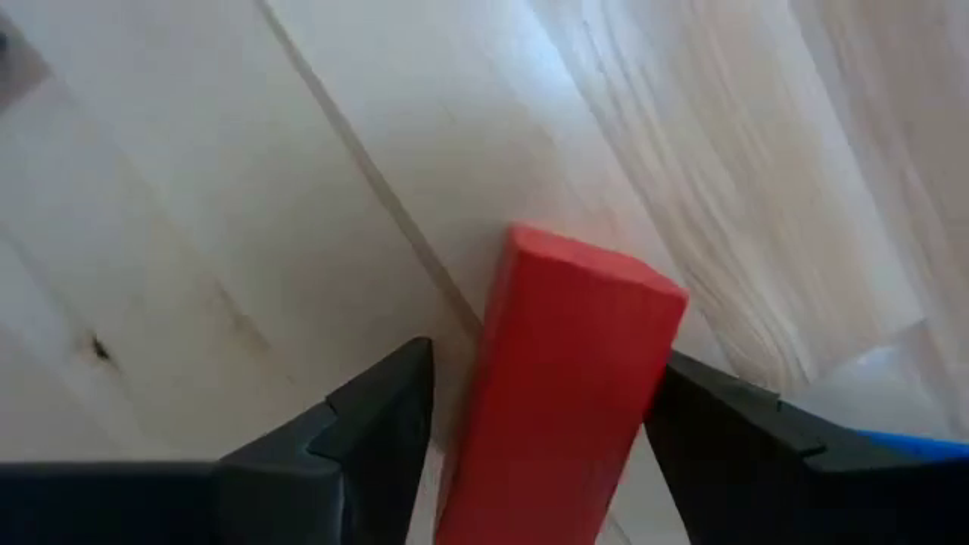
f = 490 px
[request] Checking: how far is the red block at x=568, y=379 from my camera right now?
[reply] 8 cm.
